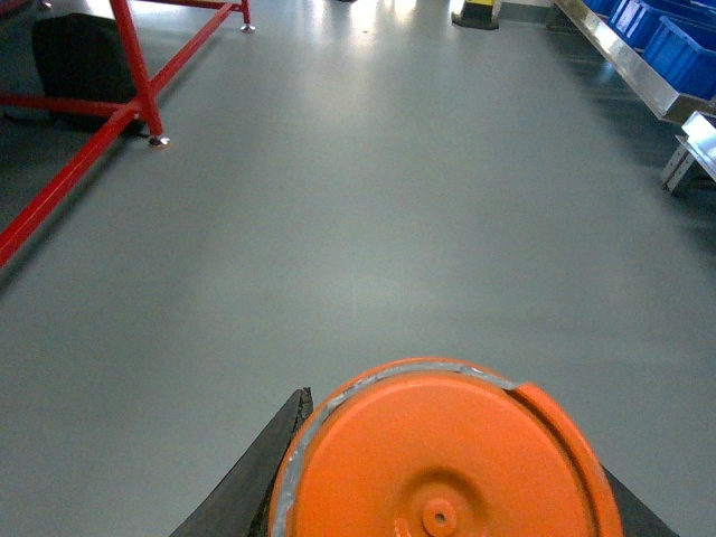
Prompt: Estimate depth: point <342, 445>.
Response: about 65mm

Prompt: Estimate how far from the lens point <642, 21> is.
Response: about 2055mm

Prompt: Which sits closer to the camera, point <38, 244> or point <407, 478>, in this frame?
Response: point <407, 478>

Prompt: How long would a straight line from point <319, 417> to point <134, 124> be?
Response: about 2205mm

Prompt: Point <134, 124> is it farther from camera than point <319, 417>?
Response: yes

